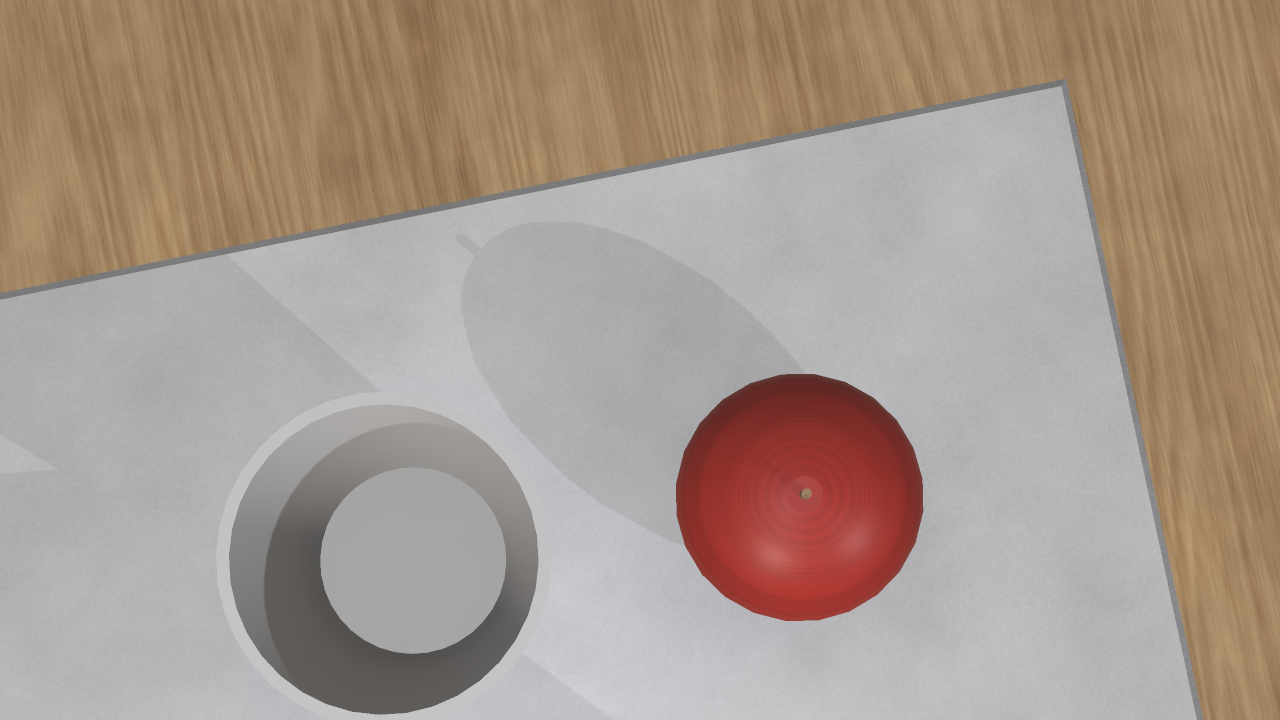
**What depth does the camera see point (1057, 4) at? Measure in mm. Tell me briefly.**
Estimated at 1639 millimeters.

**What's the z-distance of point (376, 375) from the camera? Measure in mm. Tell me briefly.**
799 millimeters.

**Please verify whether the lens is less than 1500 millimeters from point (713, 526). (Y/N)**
Y

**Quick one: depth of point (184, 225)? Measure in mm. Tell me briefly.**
Around 1632 millimeters.

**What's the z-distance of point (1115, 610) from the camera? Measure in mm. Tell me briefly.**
About 794 millimeters.

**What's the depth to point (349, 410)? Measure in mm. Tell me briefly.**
Looks like 709 millimeters.

